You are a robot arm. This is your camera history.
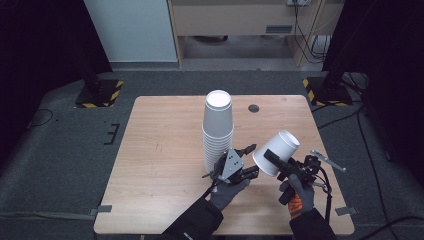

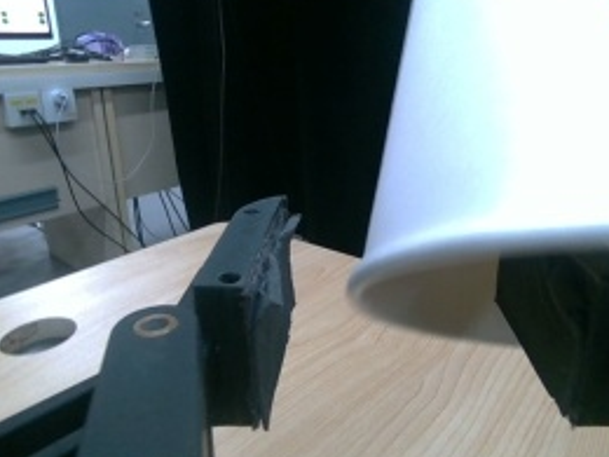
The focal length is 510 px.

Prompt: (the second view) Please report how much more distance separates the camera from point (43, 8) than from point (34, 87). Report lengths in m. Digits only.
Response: 0.36

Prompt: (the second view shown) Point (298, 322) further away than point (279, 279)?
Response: yes

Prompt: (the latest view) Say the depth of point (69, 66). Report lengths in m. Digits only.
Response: 1.43

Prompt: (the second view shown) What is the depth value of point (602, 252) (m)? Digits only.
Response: 0.08

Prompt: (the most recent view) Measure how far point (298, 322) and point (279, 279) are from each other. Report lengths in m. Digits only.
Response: 0.30

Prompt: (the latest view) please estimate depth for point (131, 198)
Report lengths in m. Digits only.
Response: 1.68

